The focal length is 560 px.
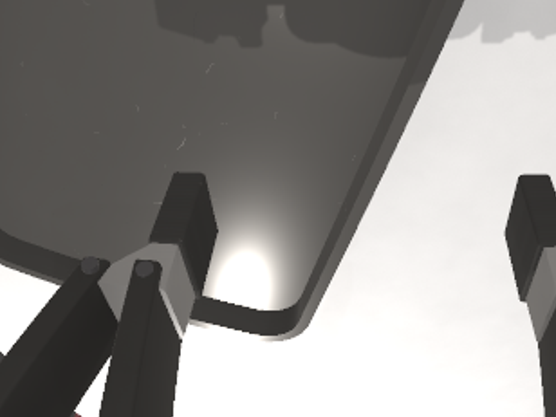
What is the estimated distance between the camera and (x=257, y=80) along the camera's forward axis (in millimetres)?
248

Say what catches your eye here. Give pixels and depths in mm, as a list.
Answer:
- tray (177,38): 238 mm

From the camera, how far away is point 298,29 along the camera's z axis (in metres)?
0.23

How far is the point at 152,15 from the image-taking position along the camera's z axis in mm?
232

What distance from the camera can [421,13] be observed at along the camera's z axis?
0.22 metres

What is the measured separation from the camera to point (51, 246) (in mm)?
351

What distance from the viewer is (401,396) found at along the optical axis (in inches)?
17.32

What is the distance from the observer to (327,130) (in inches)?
10.35

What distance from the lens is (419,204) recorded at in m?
0.29
